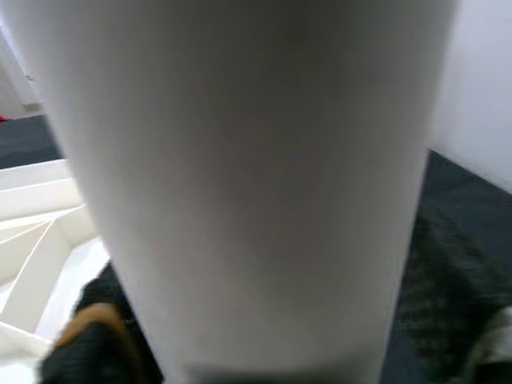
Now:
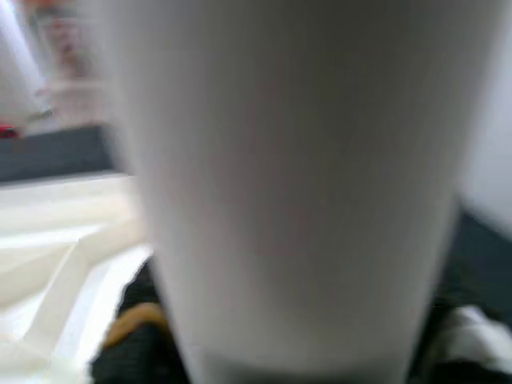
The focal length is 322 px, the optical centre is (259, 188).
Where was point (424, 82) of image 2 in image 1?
out of view
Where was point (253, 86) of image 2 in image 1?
out of view
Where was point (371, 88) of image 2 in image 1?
out of view
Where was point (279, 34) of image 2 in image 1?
out of view
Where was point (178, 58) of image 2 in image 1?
out of view
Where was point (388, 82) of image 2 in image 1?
out of view
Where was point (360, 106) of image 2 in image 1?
out of view
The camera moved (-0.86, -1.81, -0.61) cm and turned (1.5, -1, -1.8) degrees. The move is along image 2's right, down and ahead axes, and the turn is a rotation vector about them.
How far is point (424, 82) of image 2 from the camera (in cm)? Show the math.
In image 1: out of view, so can't triangulate
Depth by eye ≈ 3.8 cm
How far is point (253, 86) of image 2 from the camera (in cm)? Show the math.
In image 1: out of view, so can't triangulate
Depth by eye ≈ 3.8 cm
